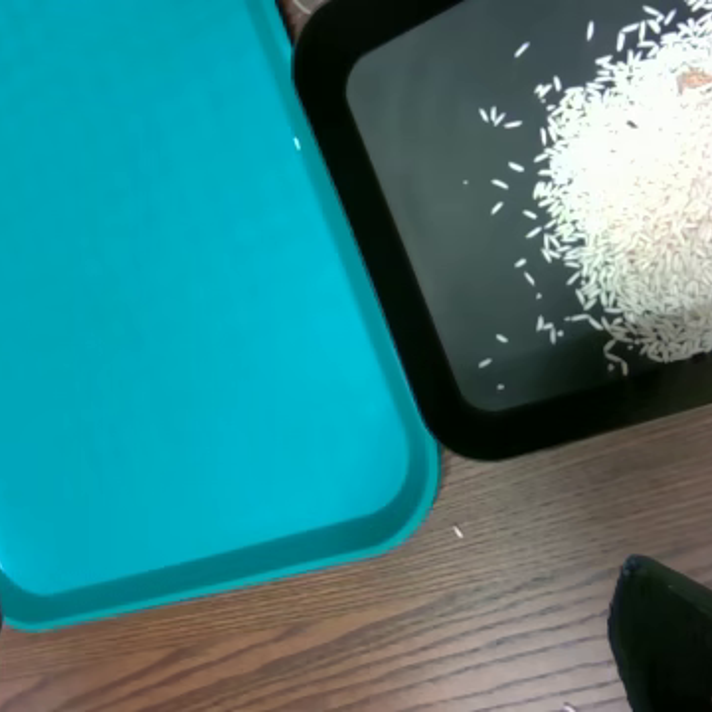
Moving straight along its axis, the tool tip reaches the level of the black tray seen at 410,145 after 21.5 cm.
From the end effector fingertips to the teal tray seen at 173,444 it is 25.3 cm.
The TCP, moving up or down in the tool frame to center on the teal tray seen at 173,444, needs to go 11.3 cm down.
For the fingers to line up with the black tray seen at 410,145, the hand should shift 4.5 cm right.
